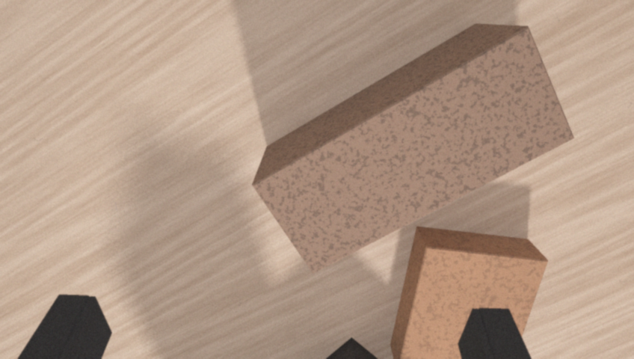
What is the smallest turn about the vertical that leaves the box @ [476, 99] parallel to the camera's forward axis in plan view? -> 59 degrees
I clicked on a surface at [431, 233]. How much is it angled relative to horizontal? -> 90 degrees
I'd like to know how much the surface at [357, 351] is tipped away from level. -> 90 degrees
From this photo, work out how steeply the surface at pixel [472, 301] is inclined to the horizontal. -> 0 degrees
